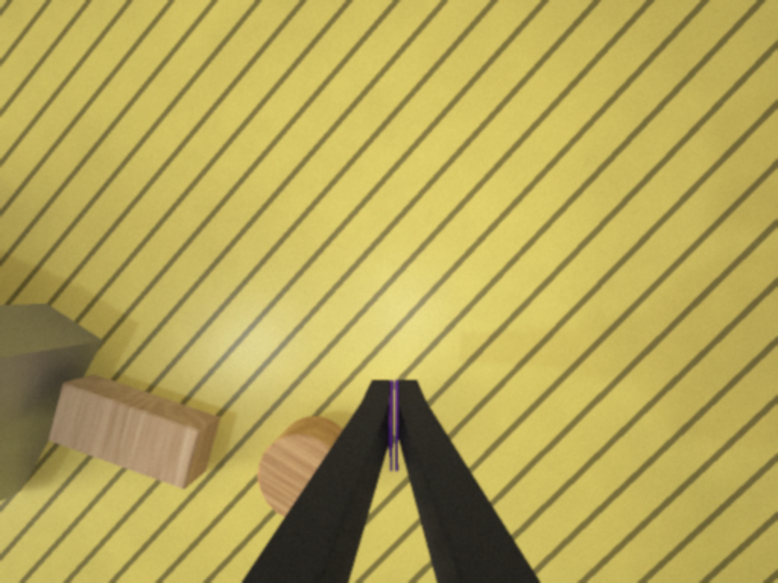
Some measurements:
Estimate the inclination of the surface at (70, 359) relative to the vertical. 0 degrees.
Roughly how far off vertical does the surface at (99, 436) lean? 90 degrees.
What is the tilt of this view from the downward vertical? 6 degrees.
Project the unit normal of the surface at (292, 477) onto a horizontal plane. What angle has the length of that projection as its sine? 0 degrees.
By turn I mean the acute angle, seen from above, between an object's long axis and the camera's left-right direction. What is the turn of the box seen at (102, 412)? 16 degrees.
